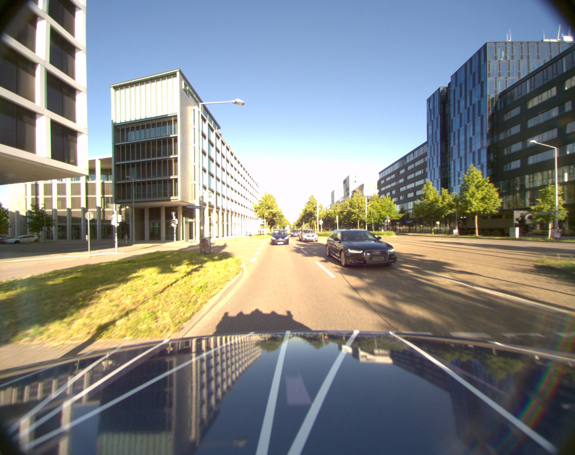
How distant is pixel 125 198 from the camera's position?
37.4 m

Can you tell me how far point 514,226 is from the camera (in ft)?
92.8

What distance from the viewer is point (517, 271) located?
6957 mm

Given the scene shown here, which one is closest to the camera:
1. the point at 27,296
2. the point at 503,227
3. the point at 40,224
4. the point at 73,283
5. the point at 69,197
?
the point at 27,296

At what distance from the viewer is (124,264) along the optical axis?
10806mm

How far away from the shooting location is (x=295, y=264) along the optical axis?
9.70 meters

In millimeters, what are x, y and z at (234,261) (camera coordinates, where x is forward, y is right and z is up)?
(9550, -2545, -1505)

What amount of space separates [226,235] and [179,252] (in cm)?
3843

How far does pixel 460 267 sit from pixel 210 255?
41.3 feet

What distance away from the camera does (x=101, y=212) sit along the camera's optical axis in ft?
144

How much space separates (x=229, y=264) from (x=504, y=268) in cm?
1075

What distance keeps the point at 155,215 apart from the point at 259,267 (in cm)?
4250

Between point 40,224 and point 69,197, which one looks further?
point 69,197

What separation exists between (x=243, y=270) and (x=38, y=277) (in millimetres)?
9032

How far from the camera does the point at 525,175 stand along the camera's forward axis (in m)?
36.5

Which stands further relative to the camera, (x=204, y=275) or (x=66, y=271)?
(x=66, y=271)

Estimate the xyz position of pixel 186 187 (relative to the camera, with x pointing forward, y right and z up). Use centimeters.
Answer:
(3450, -1751, 726)

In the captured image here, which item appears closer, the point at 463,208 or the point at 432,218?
the point at 463,208

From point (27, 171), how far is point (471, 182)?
49.7 meters

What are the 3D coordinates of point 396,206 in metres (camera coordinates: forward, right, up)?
(59.08, 31.45, 6.73)

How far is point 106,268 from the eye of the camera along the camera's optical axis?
9.85 metres

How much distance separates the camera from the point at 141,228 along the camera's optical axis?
4377cm

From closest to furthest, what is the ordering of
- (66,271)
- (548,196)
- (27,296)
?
(27,296)
(66,271)
(548,196)
